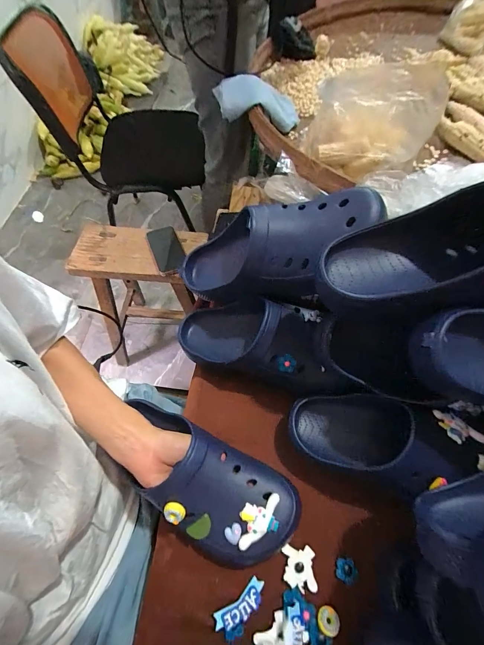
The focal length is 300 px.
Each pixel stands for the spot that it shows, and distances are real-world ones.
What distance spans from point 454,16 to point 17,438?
1.632 m

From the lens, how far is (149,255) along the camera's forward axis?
2.579 feet

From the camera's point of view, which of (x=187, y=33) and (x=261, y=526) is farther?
(x=187, y=33)

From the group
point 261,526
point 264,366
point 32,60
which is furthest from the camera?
point 32,60

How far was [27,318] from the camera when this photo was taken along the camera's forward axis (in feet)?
1.011

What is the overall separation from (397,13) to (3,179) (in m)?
2.103

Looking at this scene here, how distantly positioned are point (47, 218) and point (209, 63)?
1390mm

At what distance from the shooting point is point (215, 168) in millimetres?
1074

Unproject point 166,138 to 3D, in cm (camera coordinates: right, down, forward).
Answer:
(-35.4, -86.6, 138.9)

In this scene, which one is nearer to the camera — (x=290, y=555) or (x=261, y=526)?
(x=261, y=526)

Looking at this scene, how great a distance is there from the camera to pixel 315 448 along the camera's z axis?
39.4cm

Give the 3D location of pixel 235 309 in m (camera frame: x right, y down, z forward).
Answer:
(-0.011, -0.021, 0.476)

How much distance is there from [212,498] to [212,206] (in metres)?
1.123

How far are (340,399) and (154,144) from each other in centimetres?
149.5

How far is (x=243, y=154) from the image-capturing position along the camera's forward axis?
0.983 m

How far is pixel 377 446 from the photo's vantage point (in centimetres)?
37.3

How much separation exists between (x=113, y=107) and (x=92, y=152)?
0.465 meters

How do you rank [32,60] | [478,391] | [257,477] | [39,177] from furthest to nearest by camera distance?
1. [39,177]
2. [32,60]
3. [257,477]
4. [478,391]

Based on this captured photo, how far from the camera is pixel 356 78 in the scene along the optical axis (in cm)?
52.8

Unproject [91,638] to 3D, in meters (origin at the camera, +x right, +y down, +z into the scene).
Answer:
(-0.191, 0.400, 0.374)

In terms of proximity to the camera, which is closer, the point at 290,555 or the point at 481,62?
the point at 290,555

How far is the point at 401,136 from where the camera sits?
59.9cm

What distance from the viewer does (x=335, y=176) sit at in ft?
1.875
